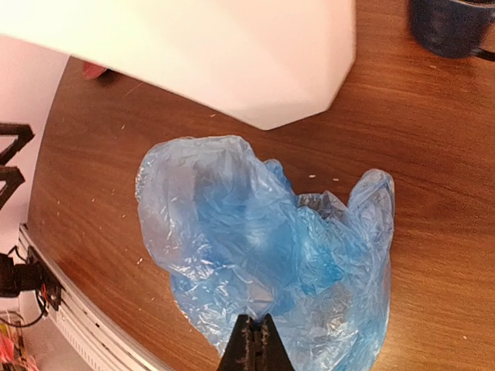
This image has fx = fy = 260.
(1) Figure out whether the dark blue mug located at <449, 27> lies left or right of the hand. Tell me briefly.
Solution: From what I can see, right.
(2) What's the depth to the dark blue mug located at <449, 27>? Tell me briefly.
Solution: The camera is 14.1 centimetres from the dark blue mug located at <449, 27>.
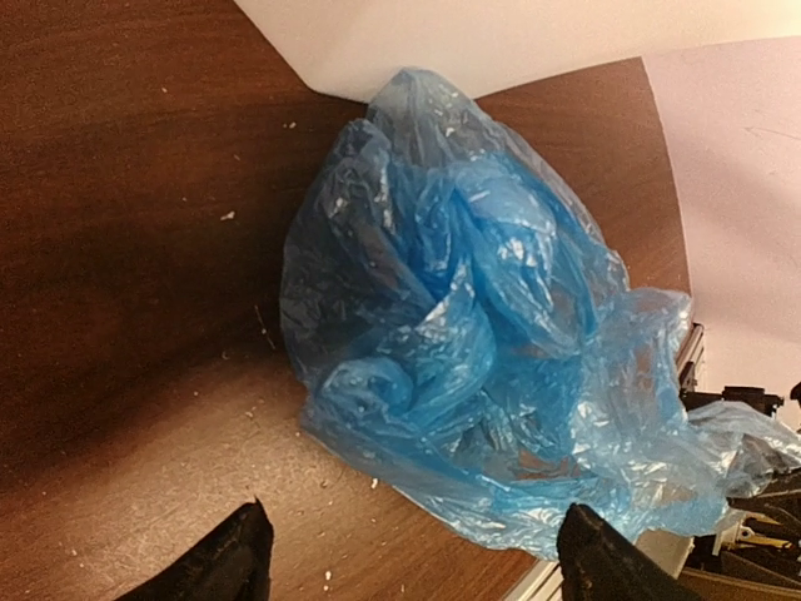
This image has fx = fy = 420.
(3) Figure out whether the trash bag located at <484, 368> lies left or right of the hand. Tell me briefly.
Solution: From what I can see, right.
(4) What's the depth to the trash bag located at <484, 368>? Tell me briefly.
Solution: The camera is 11.8 centimetres from the trash bag located at <484, 368>.
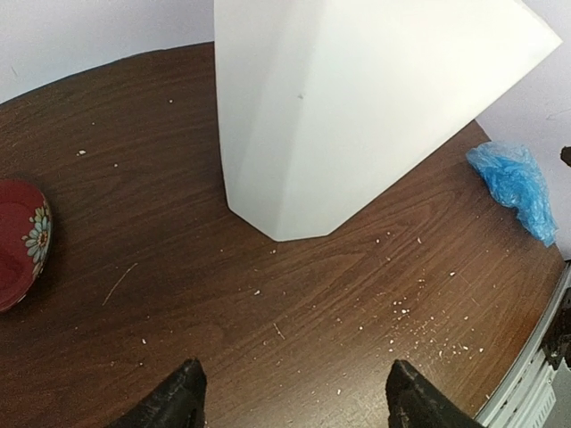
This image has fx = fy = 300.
(5) Figure out whether the red patterned bowl located at <30, 245> lies left or right of the hand. Tell me briefly.
Solution: From what I can see, left.
(6) What's the depth to the red patterned bowl located at <30, 245>? Tell me briefly.
Solution: The camera is 23.2 centimetres from the red patterned bowl located at <30, 245>.
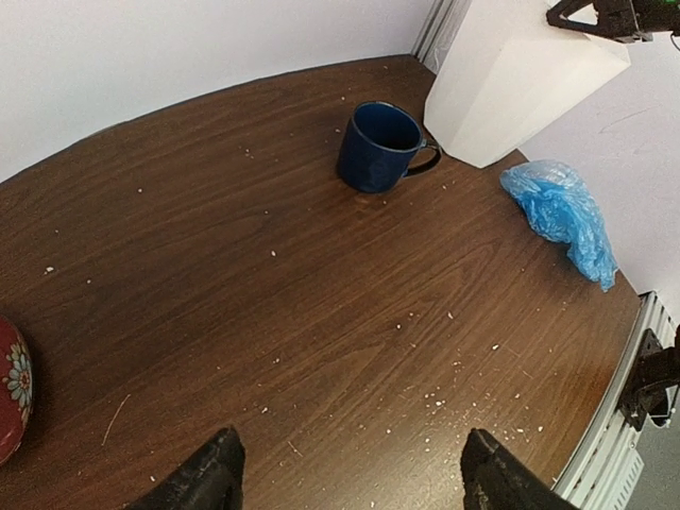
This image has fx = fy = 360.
(7) Figure out whether the dark blue mug located at <390, 132> lies left or right of the hand. Tell me briefly.
Solution: From what I can see, right.
(8) What's the depth to the dark blue mug located at <390, 132>? Tell me briefly.
Solution: The camera is 43.4 centimetres from the dark blue mug located at <390, 132>.
